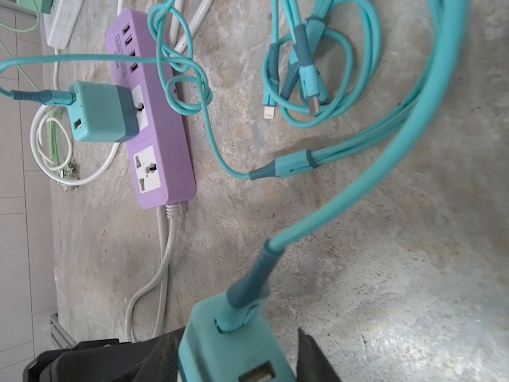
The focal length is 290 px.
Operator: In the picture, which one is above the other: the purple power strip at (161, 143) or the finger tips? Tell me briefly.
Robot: In the picture, the purple power strip at (161, 143) is above the finger tips.
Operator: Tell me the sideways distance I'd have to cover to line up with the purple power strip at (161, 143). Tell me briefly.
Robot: Around 0.06 m left.
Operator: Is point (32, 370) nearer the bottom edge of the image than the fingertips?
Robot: Yes.
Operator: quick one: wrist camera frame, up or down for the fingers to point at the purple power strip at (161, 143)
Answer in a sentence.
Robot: That's a move up.
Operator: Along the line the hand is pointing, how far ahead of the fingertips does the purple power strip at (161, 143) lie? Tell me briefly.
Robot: Around 0.17 m forward.
